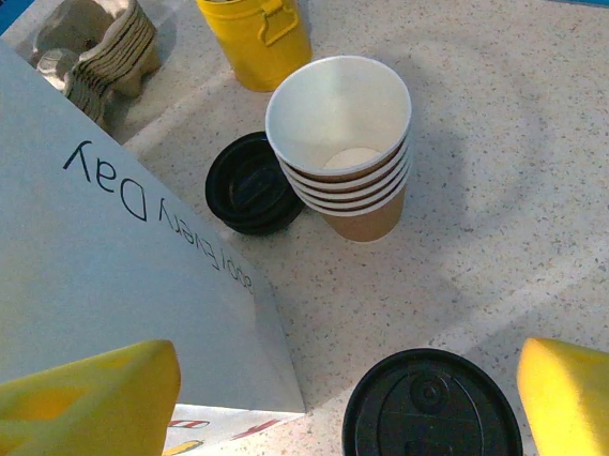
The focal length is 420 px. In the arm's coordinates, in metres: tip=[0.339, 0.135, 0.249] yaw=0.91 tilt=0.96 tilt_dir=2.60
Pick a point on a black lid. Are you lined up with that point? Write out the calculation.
Black lid: pixel (426, 404)
Going straight down, the gripper lands at: (390, 400)
Gap right in the picture ~ 0.017 m
Gap up in the picture ~ -0.002 m
Picture right, in the arm's axes = (cos(yaw), sin(yaw)) = (cos(0.91), sin(0.91)) = (0.614, 0.790)
Picture up, in the arm's axes = (-sin(yaw), cos(yaw)) = (-0.790, 0.614)
Move = gap right * picture right + gap up * picture up = 0.017 * (0.614, 0.790) + (-0.002) * (-0.790, 0.614) = (0.012, 0.012) m
Target = tip + move = (0.339, 0.135) + (0.012, 0.012) = (0.351, 0.147) m
Length of the move = sqrt(0.012**2 + 0.012**2) = 0.017 m
Lined up (within 0.02 m)? 0.017 < 0.02, so yes
